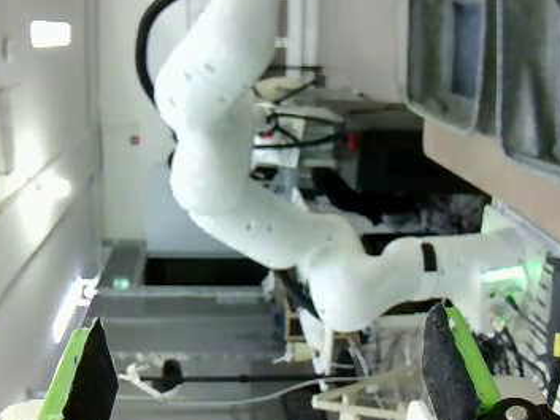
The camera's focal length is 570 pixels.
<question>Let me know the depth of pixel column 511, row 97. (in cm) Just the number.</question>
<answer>66.0</answer>
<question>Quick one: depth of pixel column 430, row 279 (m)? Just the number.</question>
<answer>0.985</answer>
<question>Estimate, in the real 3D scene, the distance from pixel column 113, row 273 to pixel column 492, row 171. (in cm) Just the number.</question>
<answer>527.5</answer>
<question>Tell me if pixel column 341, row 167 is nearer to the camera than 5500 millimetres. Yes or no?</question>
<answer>yes</answer>
